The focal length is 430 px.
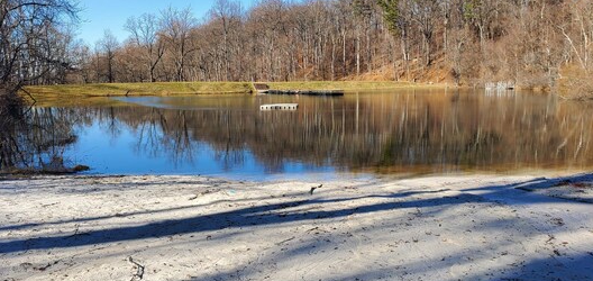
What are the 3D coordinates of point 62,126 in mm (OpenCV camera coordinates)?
(-14504, -867, 26765)

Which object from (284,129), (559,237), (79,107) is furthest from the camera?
(79,107)

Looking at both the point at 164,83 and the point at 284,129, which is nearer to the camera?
the point at 284,129

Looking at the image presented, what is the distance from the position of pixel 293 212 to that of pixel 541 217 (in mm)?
3592

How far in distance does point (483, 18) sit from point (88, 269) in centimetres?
7698

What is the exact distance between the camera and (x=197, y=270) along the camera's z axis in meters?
4.33

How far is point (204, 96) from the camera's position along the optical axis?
188 ft

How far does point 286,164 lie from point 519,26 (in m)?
54.6

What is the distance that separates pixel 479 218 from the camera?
6114 millimetres

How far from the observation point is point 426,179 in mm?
11231

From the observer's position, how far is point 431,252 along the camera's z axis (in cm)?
485

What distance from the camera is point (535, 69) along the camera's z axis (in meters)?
52.5

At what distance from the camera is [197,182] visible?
9.67 metres

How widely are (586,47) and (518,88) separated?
17.6 metres

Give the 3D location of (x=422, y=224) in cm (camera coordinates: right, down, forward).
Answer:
(171, 113, 582)

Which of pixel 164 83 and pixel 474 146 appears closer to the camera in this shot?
pixel 474 146

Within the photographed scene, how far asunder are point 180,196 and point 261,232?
8.16 feet

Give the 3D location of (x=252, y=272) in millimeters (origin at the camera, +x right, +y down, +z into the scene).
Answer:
(-442, 1314, 4290)

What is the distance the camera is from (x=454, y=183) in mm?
10229

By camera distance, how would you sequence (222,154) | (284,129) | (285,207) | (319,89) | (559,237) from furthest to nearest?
(319,89) > (284,129) > (222,154) > (285,207) > (559,237)

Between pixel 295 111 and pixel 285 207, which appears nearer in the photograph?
pixel 285 207

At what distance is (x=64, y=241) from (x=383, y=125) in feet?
66.1

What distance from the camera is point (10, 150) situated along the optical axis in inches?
657
